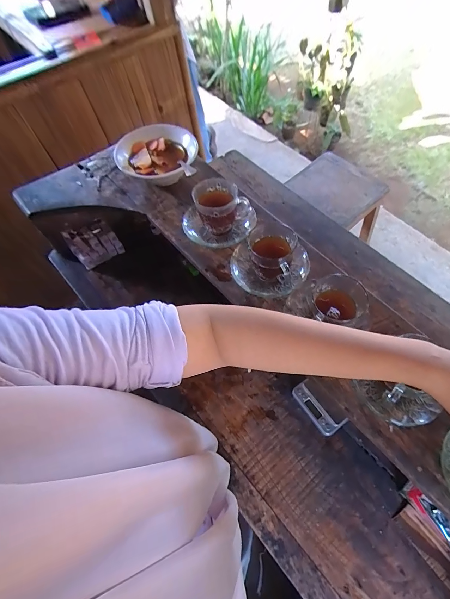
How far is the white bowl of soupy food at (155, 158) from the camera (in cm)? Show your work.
Opposite edges: (113, 154), (197, 154)
Physical size ≈ 18.2 cm
Size in pixels = 197 − 113 = 84 px
Focal length ≈ 280 px
Distance from the camera = focal length × physical size / size in pixels = 280 × 18.2 / 84 = 60.7 cm
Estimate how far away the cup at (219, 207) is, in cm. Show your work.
Opposite edges: (217, 178), (217, 236)
Physical size ≈ 11.1 cm
Size in pixels = 236 − 178 = 58 px
Distance from the camera = focal length × physical size / size in pixels = 280 × 11.1 / 58 = 53.6 cm
